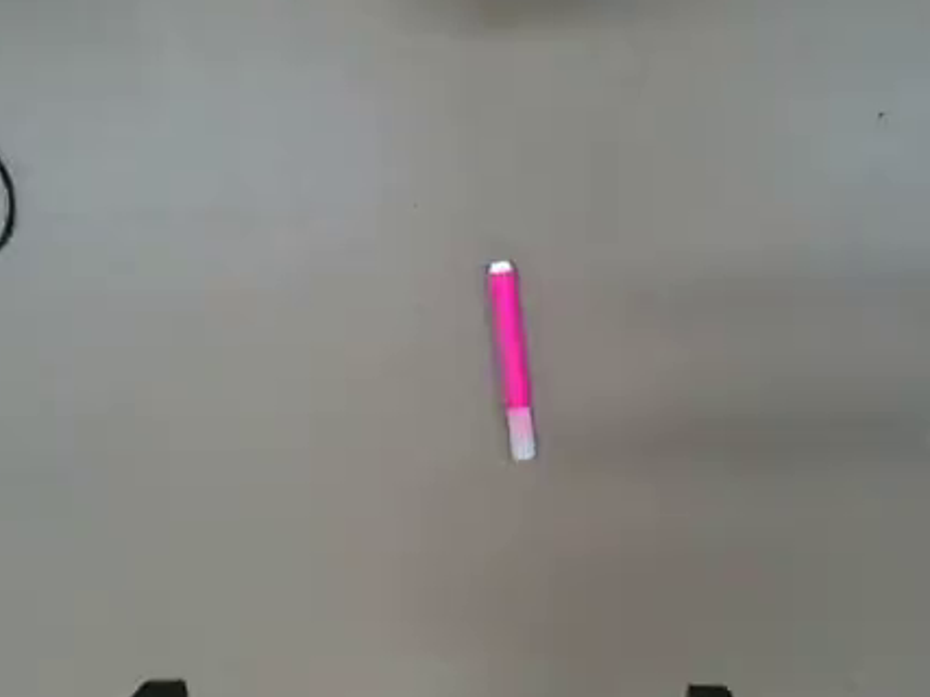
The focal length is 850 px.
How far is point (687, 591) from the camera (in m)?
0.61
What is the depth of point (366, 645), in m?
0.62
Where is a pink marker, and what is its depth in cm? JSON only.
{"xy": [510, 336], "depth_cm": 55.7}
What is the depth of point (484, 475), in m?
0.59
